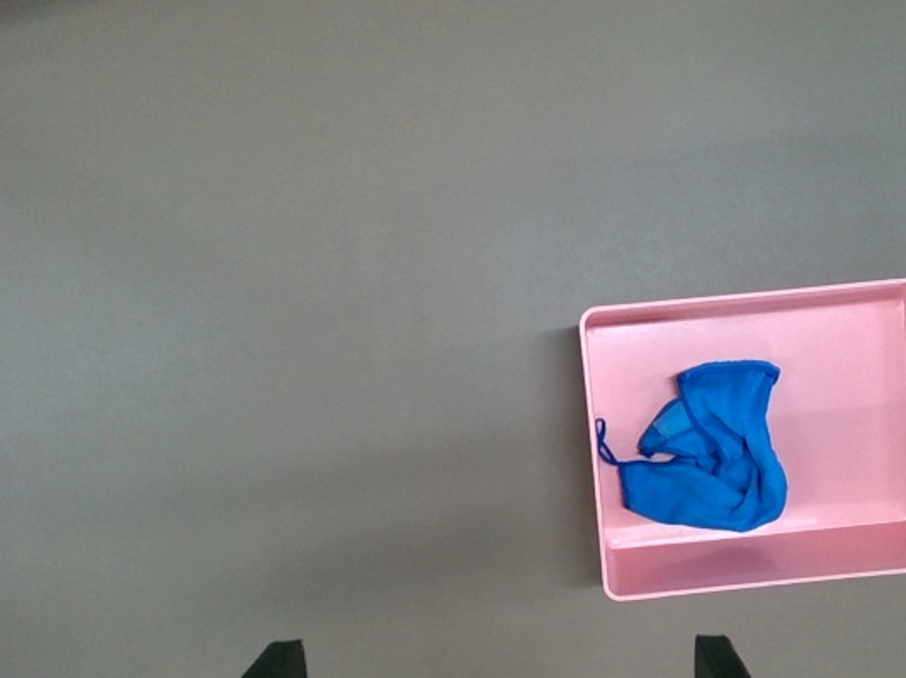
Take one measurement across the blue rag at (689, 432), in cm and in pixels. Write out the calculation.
Physical size ≈ 14.5 cm
Edges: (685, 371), (696, 525)
Size in the image = sqrt((696 - 685)^2 + (525 - 371)^2) = 154 px
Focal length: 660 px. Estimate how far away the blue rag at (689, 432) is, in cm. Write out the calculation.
Depth = focal length * physical size / size in the image = 660 * 14.5 / 154 = 62.1 cm
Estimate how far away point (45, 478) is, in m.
0.64
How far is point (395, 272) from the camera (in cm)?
61.5
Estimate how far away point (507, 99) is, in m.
0.60
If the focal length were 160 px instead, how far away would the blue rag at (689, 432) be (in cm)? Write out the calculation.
Depth = focal length * physical size / size in the image = 160 * 14.5 / 154 = 15.1 cm
